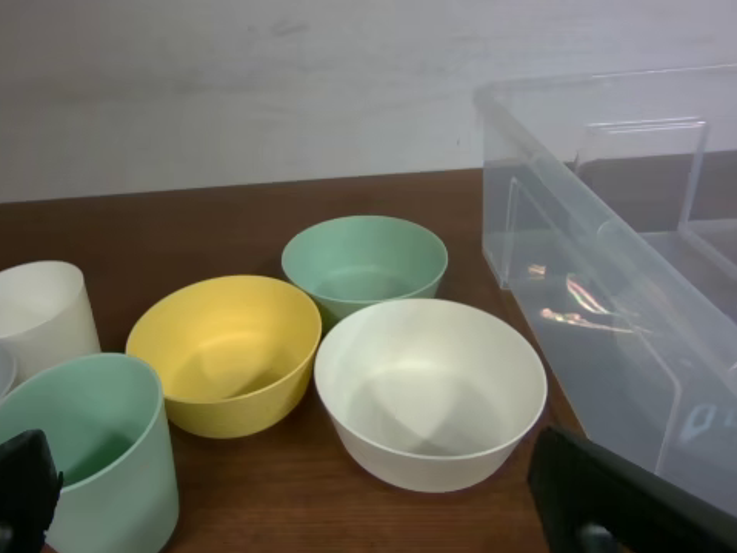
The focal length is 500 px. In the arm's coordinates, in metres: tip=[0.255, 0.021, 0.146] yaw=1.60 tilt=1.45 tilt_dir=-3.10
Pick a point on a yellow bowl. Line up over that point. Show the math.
Yellow bowl: pixel (226, 338)
Spot straight below the gripper: below the image
Offset right in the image ≈ -0.065 m
Offset up in the image ≈ 0.220 m
Image right, in the arm's axes = (cos(yaw), sin(yaw)) = (cos(1.60), sin(1.60)) = (-0.029, 1.000)
Image up, in the arm's axes = (-sin(yaw), cos(yaw)) = (-1.000, -0.029)
Move = offset right · image right + offset up · image up = -0.065 · (-0.029, 1.000) + 0.220 · (-1.000, -0.029) = (-0.218, -0.071) m
Target = tip + move = (0.255, 0.021) + (-0.218, -0.071) = (0.037, -0.050) m
Length of the move = √((-0.218)² + (-0.071)²) = 0.229 m
Lined up to begin with (within 0.02 m)? 0.229 ≥ 0.02, so no
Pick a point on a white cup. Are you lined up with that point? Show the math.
White cup: pixel (428, 372)
Spot straight below the gripper: below the image
Offset right in the image ≈ 0.070 m
Offset up in the image ≈ 0.174 m
Image right, in the arm's axes = (cos(yaw), sin(yaw)) = (cos(1.60), sin(1.60)) = (-0.029, 1.000)
Image up, in the arm's axes = (-sin(yaw), cos(yaw)) = (-1.000, -0.029)
Move = offset right · image right + offset up · image up = 0.070 · (-0.029, 1.000) + 0.174 · (-1.000, -0.029) = (-0.176, 0.065) m
Target = tip + move = (0.255, 0.021) + (-0.176, 0.065) = (0.079, 0.086) m
Length of the move = √((-0.176)² + 0.065²) = 0.188 m
Lined up (within 0.02 m)? 0.188 ≥ 0.02, so no
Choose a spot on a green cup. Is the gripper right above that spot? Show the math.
Green cup: pixel (90, 399)
Spot straight below the gripper: below the image
Offset right in the image ≈ -0.113 m
Offset up in the image ≈ 0.115 m
Image right, in the arm's axes = (cos(yaw), sin(yaw)) = (cos(1.60), sin(1.60)) = (-0.029, 1.000)
Image up, in the arm's axes = (-sin(yaw), cos(yaw)) = (-1.000, -0.029)
Move = offset right · image right + offset up · image up = -0.113 · (-0.029, 1.000) + 0.115 · (-1.000, -0.029) = (-0.112, -0.116) m
Target = tip + move = (0.255, 0.021) + (-0.112, -0.116) = (0.143, -0.095) m
Length of the move = √((-0.112)² + (-0.116)²) = 0.161 m
Lined up (within 0.02 m)? 0.161 ≥ 0.02, so no
